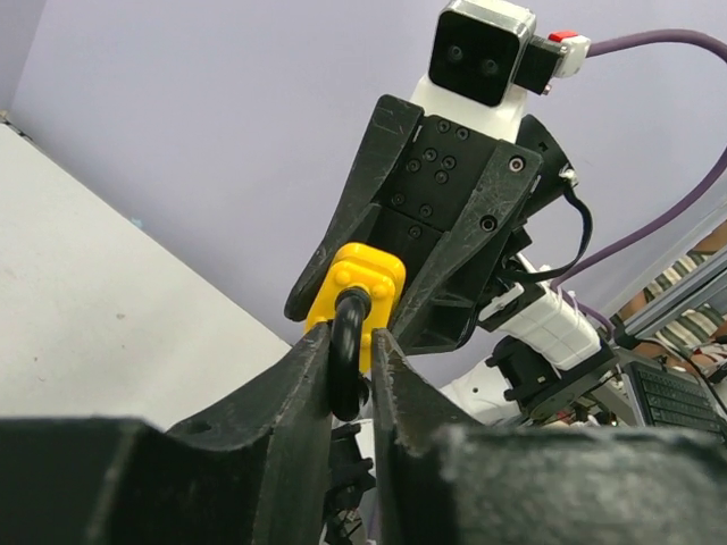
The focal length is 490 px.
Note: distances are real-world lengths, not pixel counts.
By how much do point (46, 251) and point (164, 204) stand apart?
226 mm

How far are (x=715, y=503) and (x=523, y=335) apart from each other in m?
0.442

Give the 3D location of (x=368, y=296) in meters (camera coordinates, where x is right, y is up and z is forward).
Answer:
(0.002, -0.008, 0.159)

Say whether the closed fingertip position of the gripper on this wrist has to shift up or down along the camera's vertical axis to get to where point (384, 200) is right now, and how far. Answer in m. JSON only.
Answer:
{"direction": "up", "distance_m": 0.054}

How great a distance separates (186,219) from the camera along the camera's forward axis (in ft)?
2.900

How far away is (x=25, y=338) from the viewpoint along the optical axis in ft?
1.940

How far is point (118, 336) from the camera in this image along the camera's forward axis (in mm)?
675

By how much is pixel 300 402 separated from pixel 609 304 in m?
0.862

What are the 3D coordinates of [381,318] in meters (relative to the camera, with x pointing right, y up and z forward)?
(0.006, -0.015, 0.164)

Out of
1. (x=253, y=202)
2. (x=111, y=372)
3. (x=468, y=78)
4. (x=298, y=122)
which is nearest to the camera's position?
(x=468, y=78)

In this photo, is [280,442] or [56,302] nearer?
[280,442]

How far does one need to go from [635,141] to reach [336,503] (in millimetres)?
650

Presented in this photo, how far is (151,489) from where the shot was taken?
3.7cm

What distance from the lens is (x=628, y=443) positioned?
33 mm

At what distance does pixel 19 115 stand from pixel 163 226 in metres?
0.315

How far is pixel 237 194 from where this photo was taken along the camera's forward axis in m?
0.845

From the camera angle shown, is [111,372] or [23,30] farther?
[23,30]

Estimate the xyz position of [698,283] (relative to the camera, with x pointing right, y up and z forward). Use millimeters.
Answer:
(468, -15, 676)

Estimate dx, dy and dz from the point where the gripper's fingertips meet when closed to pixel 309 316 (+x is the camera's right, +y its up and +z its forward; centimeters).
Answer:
(-1.5, 0.4, 2.0)

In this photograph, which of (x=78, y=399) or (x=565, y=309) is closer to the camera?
(x=565, y=309)

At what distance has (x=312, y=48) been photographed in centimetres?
73.0

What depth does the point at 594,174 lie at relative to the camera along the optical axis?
74.2 centimetres

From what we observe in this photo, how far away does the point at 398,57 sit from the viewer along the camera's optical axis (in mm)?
712

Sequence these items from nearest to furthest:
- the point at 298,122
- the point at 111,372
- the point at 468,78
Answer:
1. the point at 468,78
2. the point at 111,372
3. the point at 298,122

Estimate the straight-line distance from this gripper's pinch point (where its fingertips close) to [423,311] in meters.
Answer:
0.053

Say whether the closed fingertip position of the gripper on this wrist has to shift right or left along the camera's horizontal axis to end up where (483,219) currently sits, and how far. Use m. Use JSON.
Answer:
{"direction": "right", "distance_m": 0.055}

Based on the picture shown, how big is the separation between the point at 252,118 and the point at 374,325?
70.3cm
